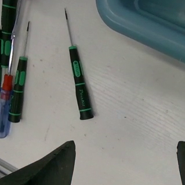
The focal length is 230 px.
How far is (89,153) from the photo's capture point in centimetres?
33.1

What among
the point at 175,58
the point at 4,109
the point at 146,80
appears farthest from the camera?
the point at 4,109

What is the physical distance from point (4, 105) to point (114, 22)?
23.7 centimetres

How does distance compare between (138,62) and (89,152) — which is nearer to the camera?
(138,62)

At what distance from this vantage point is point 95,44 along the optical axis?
11.95 inches

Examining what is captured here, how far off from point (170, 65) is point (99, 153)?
157mm

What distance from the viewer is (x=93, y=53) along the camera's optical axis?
307 millimetres

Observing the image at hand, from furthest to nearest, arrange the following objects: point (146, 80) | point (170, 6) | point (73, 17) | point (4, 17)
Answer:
point (4, 17)
point (73, 17)
point (146, 80)
point (170, 6)

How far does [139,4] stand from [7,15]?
7.63 inches

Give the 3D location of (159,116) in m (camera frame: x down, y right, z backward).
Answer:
(0.031, 0.085, -0.282)

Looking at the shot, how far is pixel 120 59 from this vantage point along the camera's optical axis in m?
0.29

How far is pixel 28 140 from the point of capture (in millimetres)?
372

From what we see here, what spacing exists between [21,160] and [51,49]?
0.614ft

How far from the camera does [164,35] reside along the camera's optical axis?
0.18 m

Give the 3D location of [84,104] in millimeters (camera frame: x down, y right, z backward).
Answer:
(16, -10, -307)

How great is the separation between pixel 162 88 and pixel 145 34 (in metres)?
0.11

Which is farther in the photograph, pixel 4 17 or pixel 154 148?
pixel 4 17

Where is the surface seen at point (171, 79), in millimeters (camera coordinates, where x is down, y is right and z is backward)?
(-17, 96, -270)

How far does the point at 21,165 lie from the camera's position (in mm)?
386

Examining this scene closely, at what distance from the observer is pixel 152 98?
0.926ft

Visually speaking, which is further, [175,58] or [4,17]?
[4,17]

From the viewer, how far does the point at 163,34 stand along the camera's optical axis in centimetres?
18.2

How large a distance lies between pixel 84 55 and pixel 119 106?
8.2 cm
